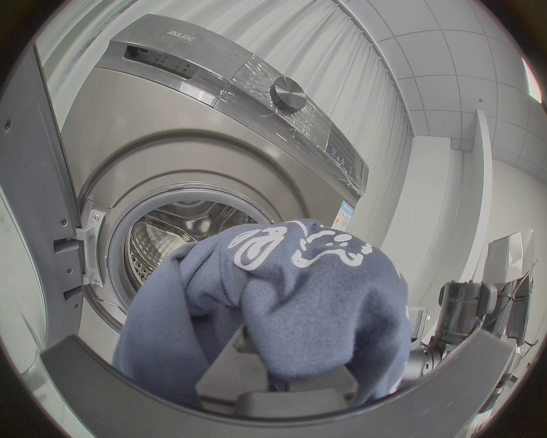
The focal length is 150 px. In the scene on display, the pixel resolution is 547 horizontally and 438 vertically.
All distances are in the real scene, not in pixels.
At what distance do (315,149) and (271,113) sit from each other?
9.6 centimetres

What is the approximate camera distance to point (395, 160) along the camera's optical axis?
60.94 inches

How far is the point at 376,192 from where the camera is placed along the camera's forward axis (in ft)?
4.755

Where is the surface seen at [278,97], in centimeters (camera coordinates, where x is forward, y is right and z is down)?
(17.0, 0.7, -16.7)

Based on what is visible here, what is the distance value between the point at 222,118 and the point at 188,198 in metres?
0.114

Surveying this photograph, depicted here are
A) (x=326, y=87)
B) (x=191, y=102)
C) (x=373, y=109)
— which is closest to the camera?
(x=191, y=102)

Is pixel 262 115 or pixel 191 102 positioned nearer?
pixel 191 102

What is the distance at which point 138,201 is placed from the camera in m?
0.149

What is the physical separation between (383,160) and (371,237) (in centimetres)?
96.2

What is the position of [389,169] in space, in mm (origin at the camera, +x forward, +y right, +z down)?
(1500, 1440, -612)

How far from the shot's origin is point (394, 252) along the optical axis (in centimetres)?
179.0

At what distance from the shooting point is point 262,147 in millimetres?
200

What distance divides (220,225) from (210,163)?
1.107 feet

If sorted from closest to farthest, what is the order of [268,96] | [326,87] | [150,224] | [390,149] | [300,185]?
[268,96] < [300,185] < [150,224] < [326,87] < [390,149]

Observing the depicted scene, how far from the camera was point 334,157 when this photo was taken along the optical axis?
25.8 cm

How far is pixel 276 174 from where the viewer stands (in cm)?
23.1

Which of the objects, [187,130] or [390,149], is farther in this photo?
[390,149]

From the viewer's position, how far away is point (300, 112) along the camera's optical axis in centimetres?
20.6

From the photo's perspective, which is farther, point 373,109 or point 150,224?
point 373,109

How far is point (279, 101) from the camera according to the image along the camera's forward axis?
173 millimetres

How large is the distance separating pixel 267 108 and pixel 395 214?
8.521 ft

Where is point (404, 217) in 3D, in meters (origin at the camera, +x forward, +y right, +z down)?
(1.797, 1.993, -0.008)

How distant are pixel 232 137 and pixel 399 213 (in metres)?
2.636
